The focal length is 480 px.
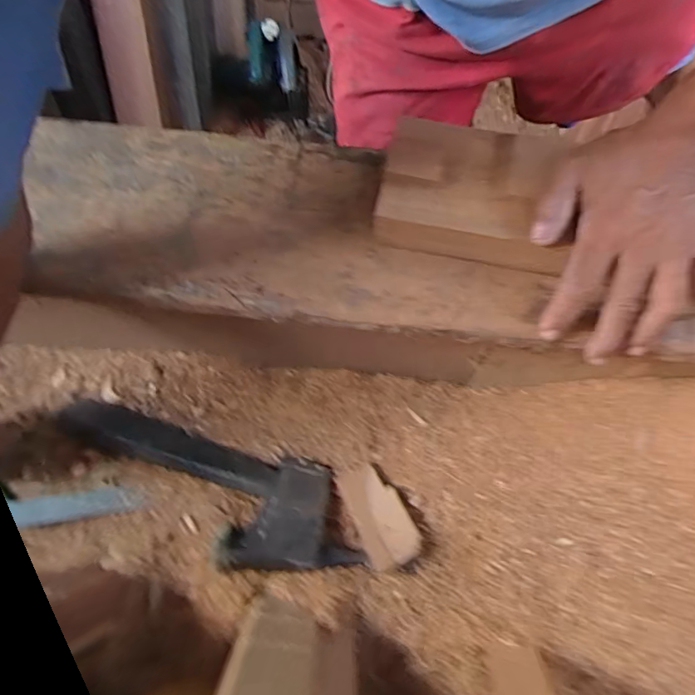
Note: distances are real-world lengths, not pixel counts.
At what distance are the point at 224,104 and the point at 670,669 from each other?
1.390m

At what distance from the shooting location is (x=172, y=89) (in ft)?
3.583

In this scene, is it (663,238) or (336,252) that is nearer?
(663,238)

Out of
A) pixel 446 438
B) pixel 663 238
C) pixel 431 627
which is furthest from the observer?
pixel 446 438

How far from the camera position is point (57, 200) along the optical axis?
0.432m

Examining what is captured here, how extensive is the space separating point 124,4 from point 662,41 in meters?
1.001

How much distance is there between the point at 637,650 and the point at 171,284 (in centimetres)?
48.3

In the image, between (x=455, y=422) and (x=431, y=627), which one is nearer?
(x=431, y=627)

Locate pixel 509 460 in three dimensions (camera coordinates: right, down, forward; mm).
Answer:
(161, 113, 483)

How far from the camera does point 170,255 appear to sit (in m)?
0.407

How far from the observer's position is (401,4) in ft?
1.604

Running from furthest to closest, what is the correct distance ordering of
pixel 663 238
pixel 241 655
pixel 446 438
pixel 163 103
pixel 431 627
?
pixel 163 103, pixel 446 438, pixel 431 627, pixel 241 655, pixel 663 238

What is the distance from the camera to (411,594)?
46.7 centimetres

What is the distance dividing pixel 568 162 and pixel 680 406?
0.857ft

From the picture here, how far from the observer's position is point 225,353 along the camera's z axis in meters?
0.589

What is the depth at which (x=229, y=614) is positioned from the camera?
0.482m

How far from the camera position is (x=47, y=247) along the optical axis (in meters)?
0.405

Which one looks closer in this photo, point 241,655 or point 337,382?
point 241,655

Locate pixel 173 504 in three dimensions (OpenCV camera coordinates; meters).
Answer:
(-0.192, 0.173, 0.534)

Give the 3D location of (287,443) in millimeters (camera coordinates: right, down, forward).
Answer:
(-69, 110, 552)

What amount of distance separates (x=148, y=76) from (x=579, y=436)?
1130 millimetres

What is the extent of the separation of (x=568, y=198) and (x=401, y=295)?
0.137 metres

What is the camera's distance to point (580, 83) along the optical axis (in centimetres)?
63.4
